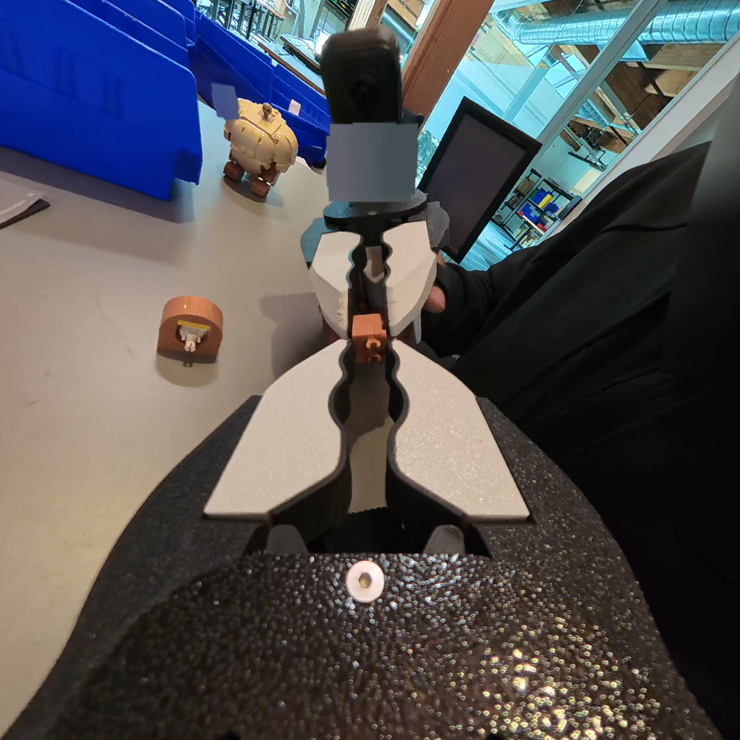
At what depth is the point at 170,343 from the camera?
0.180 meters

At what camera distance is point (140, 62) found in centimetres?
20.0

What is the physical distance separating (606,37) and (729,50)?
226.9 cm

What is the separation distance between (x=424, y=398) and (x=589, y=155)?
19.921 feet

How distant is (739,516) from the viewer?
148mm

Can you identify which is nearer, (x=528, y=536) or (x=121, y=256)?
(x=528, y=536)

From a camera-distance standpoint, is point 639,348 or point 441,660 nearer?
point 441,660

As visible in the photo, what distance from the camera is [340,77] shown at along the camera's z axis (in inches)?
6.83

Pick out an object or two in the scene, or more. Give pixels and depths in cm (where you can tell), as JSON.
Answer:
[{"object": "grey table", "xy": [80, 420], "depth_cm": 14.0}, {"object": "windows", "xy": [540, 80]}]

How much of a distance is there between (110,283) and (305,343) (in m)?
0.129

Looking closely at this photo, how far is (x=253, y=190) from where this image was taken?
379 millimetres

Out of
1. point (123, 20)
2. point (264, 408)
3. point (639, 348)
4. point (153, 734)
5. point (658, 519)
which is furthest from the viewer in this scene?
point (123, 20)

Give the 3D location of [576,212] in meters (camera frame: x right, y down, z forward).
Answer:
(1.543, -1.175, 2.317)

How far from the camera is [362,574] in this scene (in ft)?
0.168

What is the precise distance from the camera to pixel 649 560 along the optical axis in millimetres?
163

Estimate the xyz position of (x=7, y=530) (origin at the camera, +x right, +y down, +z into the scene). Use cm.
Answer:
(-12.6, 5.6, 10.8)

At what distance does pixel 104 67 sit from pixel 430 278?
0.825ft

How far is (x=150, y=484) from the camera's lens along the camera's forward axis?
5.44 inches
